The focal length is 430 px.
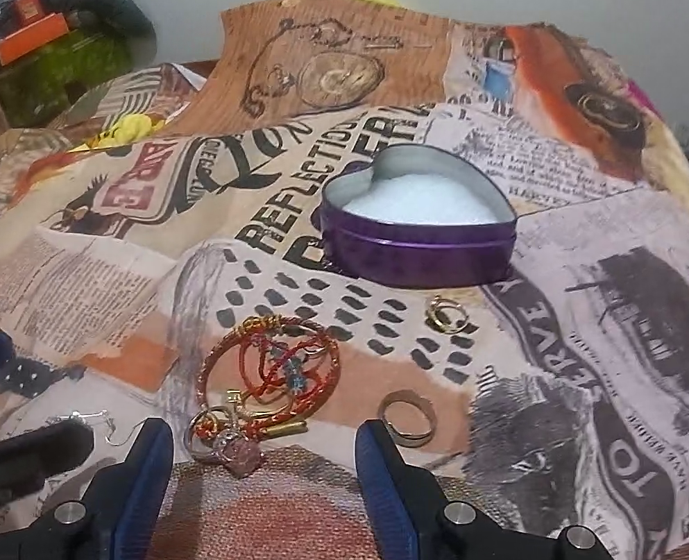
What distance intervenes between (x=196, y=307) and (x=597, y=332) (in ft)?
0.640

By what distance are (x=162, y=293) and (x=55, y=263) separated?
0.352ft

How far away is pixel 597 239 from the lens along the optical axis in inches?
9.32

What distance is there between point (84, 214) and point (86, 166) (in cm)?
9.3

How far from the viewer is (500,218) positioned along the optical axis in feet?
0.661

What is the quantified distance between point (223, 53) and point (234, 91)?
0.442 ft

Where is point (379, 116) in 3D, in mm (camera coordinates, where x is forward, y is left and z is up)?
(344, -34, 138)

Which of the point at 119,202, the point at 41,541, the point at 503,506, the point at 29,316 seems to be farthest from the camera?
the point at 119,202

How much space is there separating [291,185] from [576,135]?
47.5 cm

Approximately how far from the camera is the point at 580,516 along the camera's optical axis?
0.108 meters

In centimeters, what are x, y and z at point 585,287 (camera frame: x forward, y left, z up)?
(20.5, -13.1, -0.1)

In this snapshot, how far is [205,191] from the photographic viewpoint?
0.317m

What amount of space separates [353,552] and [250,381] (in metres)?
0.081

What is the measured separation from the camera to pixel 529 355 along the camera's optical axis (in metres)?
0.173

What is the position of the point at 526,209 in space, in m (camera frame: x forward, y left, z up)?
(0.261, -0.120, 0.047)

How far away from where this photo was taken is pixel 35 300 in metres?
0.212

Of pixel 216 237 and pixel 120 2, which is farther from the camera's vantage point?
pixel 120 2

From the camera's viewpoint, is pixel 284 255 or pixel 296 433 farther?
pixel 284 255

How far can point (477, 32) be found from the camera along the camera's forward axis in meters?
0.721

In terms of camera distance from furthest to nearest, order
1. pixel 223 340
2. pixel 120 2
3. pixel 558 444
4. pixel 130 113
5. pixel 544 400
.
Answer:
pixel 120 2
pixel 130 113
pixel 223 340
pixel 544 400
pixel 558 444

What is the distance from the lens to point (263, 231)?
23.1 cm

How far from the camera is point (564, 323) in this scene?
188mm

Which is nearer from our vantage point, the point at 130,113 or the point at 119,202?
the point at 119,202
